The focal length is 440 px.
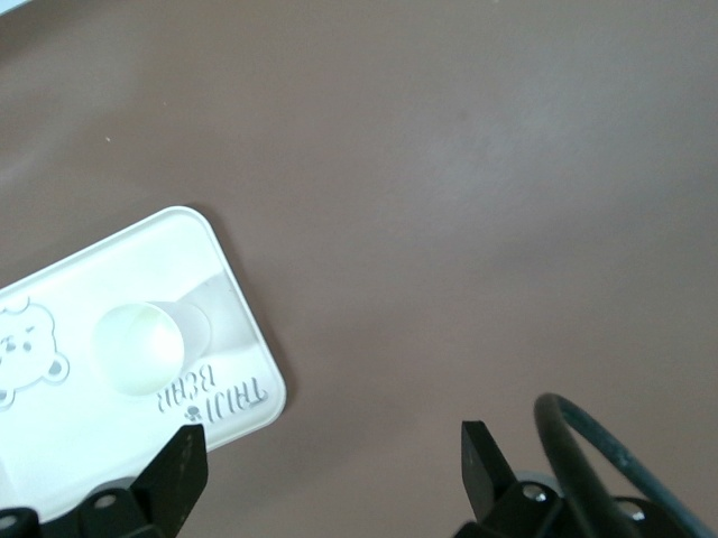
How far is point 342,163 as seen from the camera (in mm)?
399

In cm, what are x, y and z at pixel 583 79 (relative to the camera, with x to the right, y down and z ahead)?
(19.9, -17.2, 38.5)

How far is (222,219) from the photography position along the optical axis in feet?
1.331

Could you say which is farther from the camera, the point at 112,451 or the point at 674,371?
the point at 112,451

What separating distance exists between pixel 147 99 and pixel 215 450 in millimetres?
339

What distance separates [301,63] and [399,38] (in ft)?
0.304

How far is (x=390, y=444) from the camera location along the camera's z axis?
15.99 inches

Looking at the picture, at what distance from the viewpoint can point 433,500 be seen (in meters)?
0.406

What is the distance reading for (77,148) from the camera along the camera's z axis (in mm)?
409

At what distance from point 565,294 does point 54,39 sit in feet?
1.746

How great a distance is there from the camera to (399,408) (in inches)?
15.92

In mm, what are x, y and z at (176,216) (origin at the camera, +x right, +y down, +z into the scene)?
(-172, -50, 403)

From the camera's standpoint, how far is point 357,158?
0.398 metres

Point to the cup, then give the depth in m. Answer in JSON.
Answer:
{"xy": [137, 349], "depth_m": 0.380}

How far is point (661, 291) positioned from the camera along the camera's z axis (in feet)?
1.273

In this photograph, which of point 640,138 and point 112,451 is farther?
point 112,451

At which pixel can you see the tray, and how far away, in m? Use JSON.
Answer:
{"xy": [111, 437], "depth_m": 0.416}

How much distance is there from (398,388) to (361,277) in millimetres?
109
